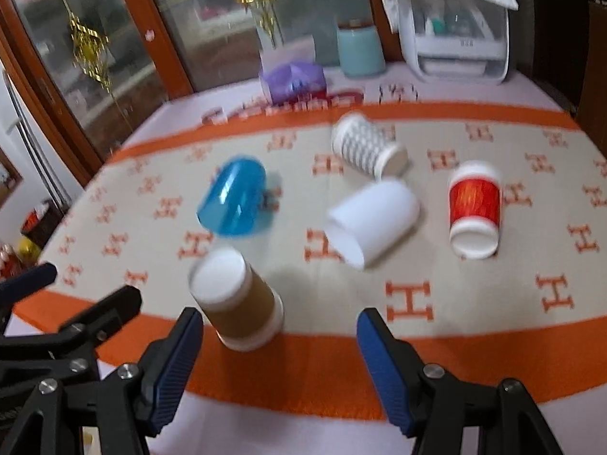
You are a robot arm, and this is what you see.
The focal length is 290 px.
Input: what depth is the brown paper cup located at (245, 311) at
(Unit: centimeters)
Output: 23.8
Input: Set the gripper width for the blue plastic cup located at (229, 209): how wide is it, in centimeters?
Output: 6.6
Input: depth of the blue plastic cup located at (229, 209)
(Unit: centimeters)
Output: 34.4
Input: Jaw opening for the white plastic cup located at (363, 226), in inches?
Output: 2.5
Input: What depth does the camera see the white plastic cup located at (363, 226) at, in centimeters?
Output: 26.6
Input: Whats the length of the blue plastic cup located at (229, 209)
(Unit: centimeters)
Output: 11.2
